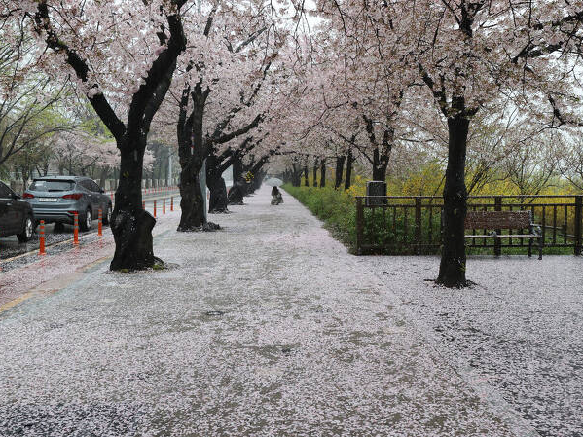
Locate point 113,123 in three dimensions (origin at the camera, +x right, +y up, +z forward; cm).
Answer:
(-342, 183, 1020)

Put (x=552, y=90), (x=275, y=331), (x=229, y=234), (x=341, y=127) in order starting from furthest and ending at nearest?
1. (x=341, y=127)
2. (x=229, y=234)
3. (x=552, y=90)
4. (x=275, y=331)

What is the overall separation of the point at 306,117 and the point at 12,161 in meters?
30.3

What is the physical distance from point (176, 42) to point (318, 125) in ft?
37.1

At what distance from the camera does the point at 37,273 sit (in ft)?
32.3

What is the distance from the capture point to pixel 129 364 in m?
4.90

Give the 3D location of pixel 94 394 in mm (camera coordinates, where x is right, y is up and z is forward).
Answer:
(-1561, -1400, 4227)

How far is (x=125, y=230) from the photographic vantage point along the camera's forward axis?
10276 millimetres

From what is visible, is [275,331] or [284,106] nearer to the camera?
[275,331]

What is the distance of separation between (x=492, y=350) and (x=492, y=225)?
23.0 feet

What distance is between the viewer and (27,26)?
9.92 m

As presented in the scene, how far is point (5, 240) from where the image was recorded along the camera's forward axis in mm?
15588

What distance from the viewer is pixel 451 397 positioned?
4.11m

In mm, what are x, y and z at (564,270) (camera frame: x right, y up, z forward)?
(5375, -1014, 10272)

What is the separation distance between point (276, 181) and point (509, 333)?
160 feet

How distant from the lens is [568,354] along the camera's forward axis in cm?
515

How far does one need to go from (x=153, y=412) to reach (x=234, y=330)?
2.15 metres

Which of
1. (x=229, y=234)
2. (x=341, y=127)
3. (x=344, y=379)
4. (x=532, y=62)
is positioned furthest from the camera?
(x=341, y=127)

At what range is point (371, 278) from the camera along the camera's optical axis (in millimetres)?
9287

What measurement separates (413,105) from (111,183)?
61.0m

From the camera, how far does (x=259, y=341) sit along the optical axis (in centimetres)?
560

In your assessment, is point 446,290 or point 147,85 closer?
point 446,290

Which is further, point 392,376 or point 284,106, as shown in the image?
point 284,106
